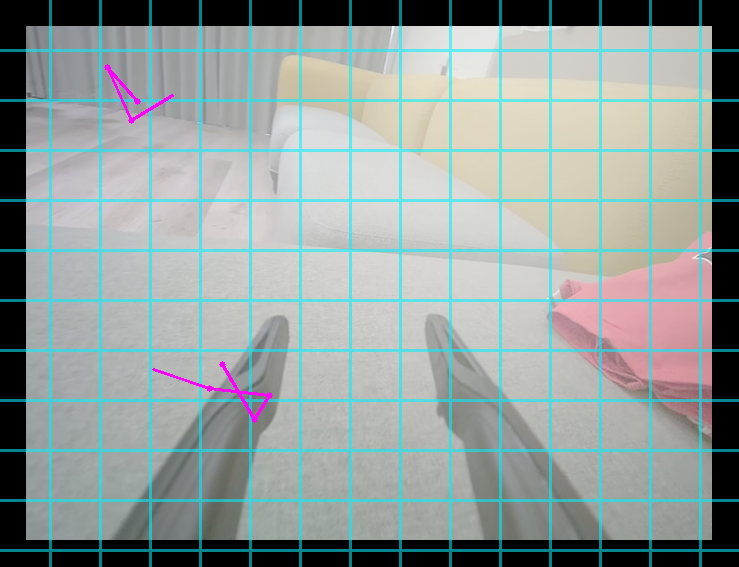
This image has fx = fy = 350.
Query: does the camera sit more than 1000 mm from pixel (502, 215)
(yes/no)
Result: No
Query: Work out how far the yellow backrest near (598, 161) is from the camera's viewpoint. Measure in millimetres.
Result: Looking through the camera, the yellow backrest near (598, 161) is about 726 mm away.
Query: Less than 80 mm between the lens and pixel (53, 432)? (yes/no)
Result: No
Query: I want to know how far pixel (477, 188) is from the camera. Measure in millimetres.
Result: The depth of pixel (477, 188) is 1117 mm.
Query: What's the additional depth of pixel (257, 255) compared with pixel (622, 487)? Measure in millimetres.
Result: Measured from the camera, pixel (257, 255) sits behind pixel (622, 487) by 155 mm.
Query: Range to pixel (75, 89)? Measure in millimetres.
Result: Pixel (75, 89) sits 2766 mm from the camera.
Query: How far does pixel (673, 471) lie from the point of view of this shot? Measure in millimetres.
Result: Pixel (673, 471) sits 193 mm from the camera.
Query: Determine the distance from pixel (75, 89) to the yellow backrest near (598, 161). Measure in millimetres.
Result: The yellow backrest near (598, 161) lies at a distance from pixel (75, 89) of about 3810 mm.
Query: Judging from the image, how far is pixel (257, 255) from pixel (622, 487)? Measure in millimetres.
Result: In the real scene, pixel (257, 255) and pixel (622, 487) are separated by 315 mm, point to point.
